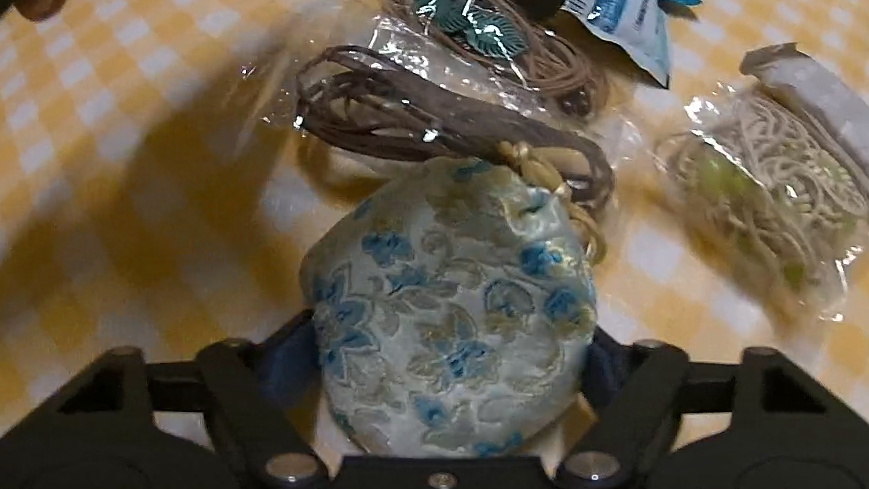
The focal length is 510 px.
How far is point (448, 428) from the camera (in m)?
0.106
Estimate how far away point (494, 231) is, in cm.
11.4
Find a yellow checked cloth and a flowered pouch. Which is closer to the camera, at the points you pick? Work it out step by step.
Yellow checked cloth: pixel (100, 210), depth ≈ 17.5 cm
Flowered pouch: pixel (452, 294), depth ≈ 11.2 cm
Compare the depths: 11.2 < 17.5
Answer: flowered pouch
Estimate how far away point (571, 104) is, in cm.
21.3
